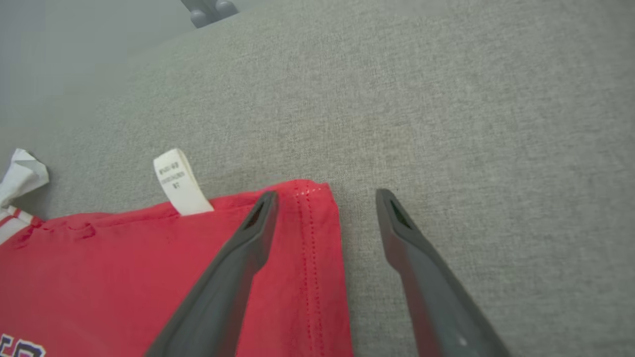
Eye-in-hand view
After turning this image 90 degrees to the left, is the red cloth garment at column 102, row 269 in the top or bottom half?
bottom
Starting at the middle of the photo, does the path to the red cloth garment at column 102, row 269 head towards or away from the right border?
away from
